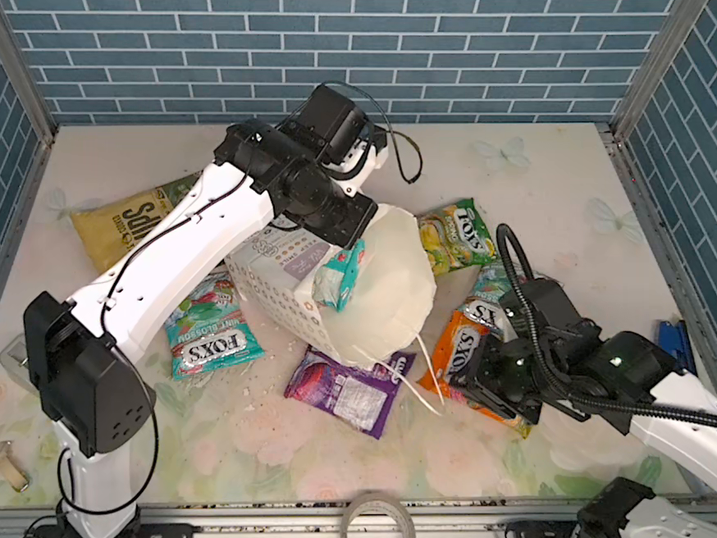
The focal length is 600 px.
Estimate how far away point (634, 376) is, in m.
0.55
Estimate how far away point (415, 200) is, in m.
1.14
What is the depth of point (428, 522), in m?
0.79
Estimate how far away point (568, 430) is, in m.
0.86
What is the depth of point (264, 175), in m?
0.53
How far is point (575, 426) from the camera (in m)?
0.86
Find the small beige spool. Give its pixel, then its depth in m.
(1, 455), 0.812 m
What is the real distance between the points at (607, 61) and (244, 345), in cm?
85.3
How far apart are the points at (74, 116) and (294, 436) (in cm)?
79.2
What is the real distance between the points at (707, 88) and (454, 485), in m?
0.77
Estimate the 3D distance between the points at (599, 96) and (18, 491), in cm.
121.0
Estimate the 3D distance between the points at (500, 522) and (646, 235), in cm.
57.6
